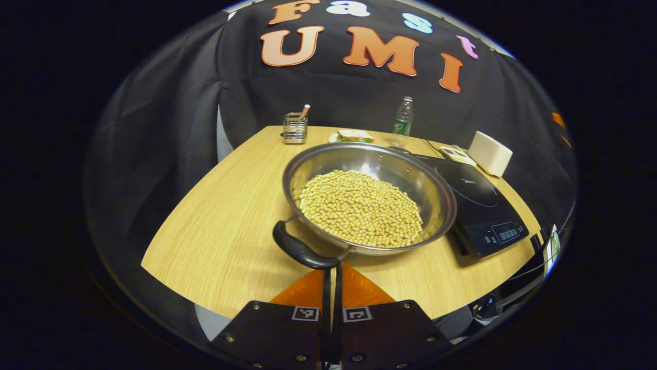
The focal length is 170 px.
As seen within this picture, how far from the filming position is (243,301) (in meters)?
0.123

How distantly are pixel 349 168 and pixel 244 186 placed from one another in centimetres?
22.3

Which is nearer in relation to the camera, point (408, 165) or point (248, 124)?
point (408, 165)

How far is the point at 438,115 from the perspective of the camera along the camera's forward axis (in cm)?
65.3

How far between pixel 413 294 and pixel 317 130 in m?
0.664

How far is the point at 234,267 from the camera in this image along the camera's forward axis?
6.37 inches

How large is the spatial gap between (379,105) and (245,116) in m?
0.716

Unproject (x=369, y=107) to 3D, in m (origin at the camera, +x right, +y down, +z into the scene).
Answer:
(0.196, -0.444, 0.683)

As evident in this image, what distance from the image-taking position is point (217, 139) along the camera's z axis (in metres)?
0.692

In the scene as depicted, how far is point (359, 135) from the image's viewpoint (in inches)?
19.03

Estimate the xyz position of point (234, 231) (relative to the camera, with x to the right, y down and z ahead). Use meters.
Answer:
(-0.145, 0.075, 0.213)

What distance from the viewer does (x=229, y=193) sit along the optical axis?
286mm

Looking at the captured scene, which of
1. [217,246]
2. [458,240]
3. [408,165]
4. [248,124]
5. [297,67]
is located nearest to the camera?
[217,246]

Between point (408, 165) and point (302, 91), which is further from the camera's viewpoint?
point (302, 91)

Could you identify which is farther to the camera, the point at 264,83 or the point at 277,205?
the point at 264,83

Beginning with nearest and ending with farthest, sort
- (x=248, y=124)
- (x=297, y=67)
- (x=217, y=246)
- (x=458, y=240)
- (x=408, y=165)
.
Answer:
1. (x=217, y=246)
2. (x=458, y=240)
3. (x=408, y=165)
4. (x=297, y=67)
5. (x=248, y=124)

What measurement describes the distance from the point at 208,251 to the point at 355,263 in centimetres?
20.9

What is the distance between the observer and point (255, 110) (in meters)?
0.729

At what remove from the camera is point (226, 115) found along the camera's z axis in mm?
655

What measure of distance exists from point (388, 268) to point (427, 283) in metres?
0.065

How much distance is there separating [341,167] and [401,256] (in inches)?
8.55

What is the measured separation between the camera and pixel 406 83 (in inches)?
22.27

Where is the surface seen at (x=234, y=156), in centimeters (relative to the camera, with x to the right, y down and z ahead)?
(-27.9, -10.6, 42.0)
